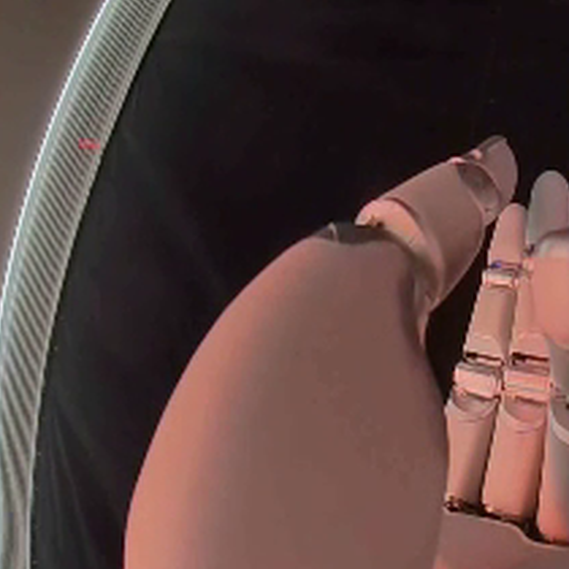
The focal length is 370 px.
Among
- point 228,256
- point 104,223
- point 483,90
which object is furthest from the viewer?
point 104,223

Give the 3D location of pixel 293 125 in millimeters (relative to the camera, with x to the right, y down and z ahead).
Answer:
(12, -285, 814)

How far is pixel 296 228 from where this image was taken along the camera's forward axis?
744 mm

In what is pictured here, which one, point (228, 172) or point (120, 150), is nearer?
point (228, 172)

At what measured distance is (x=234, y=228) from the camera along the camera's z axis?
0.861 meters

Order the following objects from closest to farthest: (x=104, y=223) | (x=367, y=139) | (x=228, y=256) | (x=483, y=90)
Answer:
(x=483, y=90)
(x=367, y=139)
(x=228, y=256)
(x=104, y=223)

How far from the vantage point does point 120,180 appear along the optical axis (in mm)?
1313

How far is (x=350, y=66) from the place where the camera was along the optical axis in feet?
2.469

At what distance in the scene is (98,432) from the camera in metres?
1.102

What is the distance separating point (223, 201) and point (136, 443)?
1.849ft

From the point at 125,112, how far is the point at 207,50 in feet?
1.631

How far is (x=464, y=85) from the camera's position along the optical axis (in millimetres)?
575

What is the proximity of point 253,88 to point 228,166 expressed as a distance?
0.604 ft

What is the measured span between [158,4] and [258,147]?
3.947 ft

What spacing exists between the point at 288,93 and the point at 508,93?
0.508 m

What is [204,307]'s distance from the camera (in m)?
0.876

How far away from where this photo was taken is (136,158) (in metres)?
1.266

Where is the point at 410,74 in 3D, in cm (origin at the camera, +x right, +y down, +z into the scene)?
(23.1, -33.9, 65.3)

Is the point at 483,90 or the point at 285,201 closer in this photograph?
the point at 483,90

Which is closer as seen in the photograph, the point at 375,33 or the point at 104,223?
the point at 375,33

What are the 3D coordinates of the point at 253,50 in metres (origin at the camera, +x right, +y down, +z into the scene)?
(-0.115, -0.526, 0.990)

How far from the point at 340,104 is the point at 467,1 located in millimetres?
325

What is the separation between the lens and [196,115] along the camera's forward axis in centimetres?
108.2
